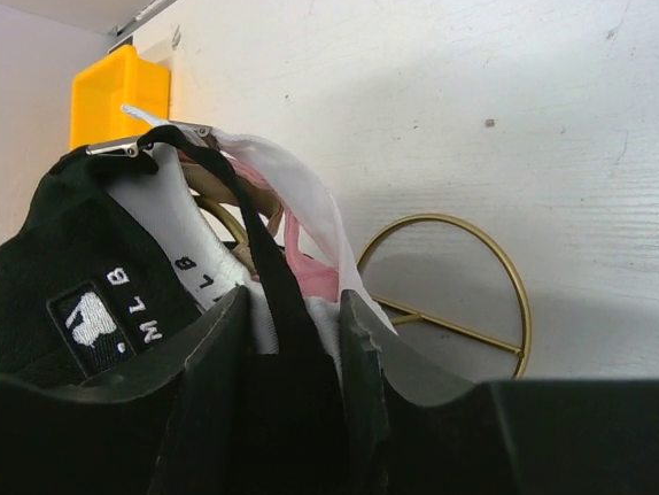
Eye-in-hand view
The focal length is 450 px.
How far is the surface at (295, 74) from where the picture was taken?

42 cm

How far is the surface at (440, 372) from where the picture was taken?

8 cm

How far is the surface at (573, 298) from where the picture was taken?

25 cm

How far is the surface at (310, 71) from where the picture was taken?

40 cm

How far is the surface at (279, 54) from where the picture was taken?

43 cm

How far is the surface at (634, 402) from where the picture was taken?

3 cm

